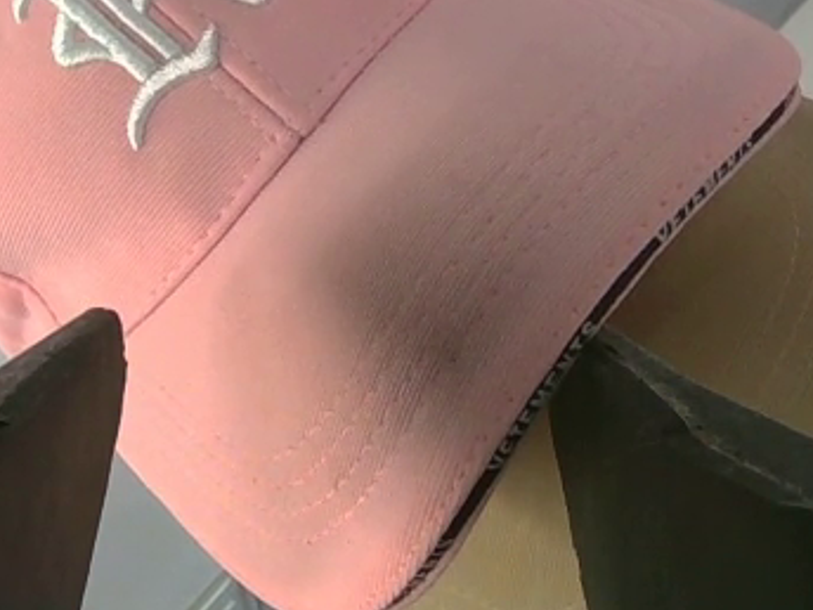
Suppose someone at the camera is told the white NY logo seen at column 90, row 34 is rightward of the tan hat seen at column 800, row 299. Were they told the truth?

no

If a marble started at the white NY logo seen at column 90, row 34 and rolled straight toward the left edge of the photo, would it cross the photo's centre line?

no

Sweeping a vertical line from the image's left edge toward its right, would it reach the pink hat seen at column 211, row 86 before the tan hat seen at column 800, row 299?

yes

